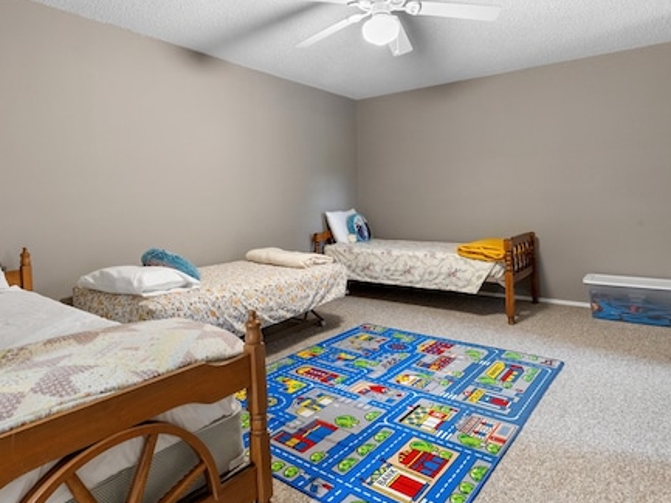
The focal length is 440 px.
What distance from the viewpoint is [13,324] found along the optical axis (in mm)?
1646

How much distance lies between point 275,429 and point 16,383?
1.44 m

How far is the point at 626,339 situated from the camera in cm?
358

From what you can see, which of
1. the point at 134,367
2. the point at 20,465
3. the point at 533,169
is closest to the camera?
the point at 20,465

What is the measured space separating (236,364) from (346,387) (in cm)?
144

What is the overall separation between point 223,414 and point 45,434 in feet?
1.88

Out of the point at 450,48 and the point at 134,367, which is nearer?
the point at 134,367

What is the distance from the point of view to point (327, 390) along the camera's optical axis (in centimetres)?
260

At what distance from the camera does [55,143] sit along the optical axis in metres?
2.68

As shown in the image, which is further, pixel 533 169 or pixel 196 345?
pixel 533 169

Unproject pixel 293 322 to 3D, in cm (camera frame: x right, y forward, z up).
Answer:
(-39, 398, -62)

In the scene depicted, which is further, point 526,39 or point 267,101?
point 267,101

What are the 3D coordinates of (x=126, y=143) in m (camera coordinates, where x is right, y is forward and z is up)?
(-1.55, 3.09, 0.81)

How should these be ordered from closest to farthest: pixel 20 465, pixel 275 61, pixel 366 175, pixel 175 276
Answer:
pixel 20 465 → pixel 175 276 → pixel 275 61 → pixel 366 175

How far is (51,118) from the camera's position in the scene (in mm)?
2647

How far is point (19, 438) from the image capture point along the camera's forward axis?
818 mm

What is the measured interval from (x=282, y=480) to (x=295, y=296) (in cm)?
157

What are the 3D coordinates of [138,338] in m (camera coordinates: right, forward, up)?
(-0.58, 1.27, -0.25)

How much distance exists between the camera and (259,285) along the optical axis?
2990 millimetres

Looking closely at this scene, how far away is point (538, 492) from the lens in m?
1.81

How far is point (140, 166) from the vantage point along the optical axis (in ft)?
10.5

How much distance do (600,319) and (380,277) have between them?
1.86 metres

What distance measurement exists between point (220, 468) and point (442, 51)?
3.64 m
